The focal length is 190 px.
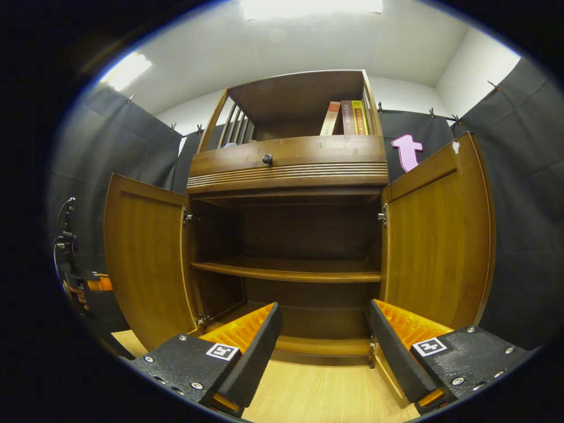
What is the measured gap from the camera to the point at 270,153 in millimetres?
457

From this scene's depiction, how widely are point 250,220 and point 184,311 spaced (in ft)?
1.851

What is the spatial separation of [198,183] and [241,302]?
25.54 inches

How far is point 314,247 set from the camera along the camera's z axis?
0.794m

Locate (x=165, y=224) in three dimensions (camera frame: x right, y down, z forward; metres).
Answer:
(-0.326, 0.038, 0.446)

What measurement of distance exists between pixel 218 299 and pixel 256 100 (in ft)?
3.279

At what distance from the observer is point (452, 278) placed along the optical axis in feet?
0.415

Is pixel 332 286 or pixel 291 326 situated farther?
pixel 332 286

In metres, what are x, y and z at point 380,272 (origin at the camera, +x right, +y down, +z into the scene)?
(0.230, 0.168, 0.380)

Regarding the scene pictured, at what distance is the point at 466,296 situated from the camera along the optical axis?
9.4 centimetres

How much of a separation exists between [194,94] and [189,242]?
256.9 centimetres

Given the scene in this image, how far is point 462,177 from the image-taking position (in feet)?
0.385

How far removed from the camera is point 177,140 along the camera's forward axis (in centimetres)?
117.8

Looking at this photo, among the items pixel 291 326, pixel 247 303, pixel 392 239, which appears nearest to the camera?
pixel 392 239

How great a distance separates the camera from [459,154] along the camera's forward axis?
0.382ft

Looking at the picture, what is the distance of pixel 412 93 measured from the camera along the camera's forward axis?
4.478ft

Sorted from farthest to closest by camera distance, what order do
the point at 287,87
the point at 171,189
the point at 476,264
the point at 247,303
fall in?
1. the point at 171,189
2. the point at 247,303
3. the point at 287,87
4. the point at 476,264

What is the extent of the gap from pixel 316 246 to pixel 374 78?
2.396m

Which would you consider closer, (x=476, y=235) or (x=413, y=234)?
(x=476, y=235)

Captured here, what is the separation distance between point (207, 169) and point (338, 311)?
81.2cm

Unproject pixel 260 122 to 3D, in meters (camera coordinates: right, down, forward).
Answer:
(-0.146, -0.574, 0.968)

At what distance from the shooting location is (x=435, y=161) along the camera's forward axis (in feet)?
0.538

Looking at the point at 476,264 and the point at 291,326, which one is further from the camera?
the point at 291,326
